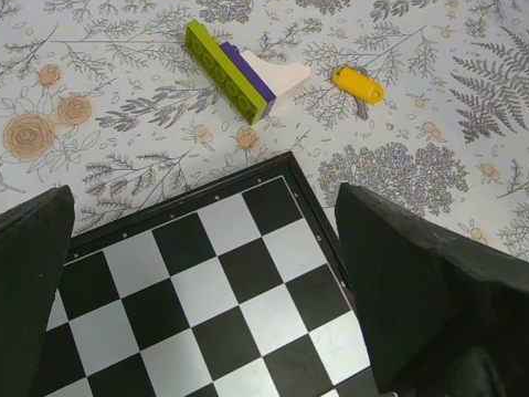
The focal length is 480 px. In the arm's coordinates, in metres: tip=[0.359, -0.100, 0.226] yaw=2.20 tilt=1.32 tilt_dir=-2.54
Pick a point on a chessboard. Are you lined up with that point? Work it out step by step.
Chessboard: pixel (201, 311)
Where the gripper would land if it went straight down: (177, 286)
Offset right in the picture ≈ 0.017 m
Offset up in the picture ≈ -0.016 m
Picture right, in the arm's axes = (cos(yaw), sin(yaw)) = (cos(2.20), sin(2.20)) = (-0.589, 0.808)
Picture up, in the arm's axes = (-sin(yaw), cos(yaw)) = (-0.808, -0.589)
Move = offset right · picture right + offset up · picture up = 0.017 · (-0.589, 0.808) + (-0.016) · (-0.808, -0.589) = (0.003, 0.023) m
Goal = tip + move = (0.359, -0.100) + (0.003, 0.023) = (0.362, -0.077) m
Length of the move = √(0.003² + 0.023²) = 0.023 m
Lined up (within 0.02 m)? 0.023 ≥ 0.02, so no
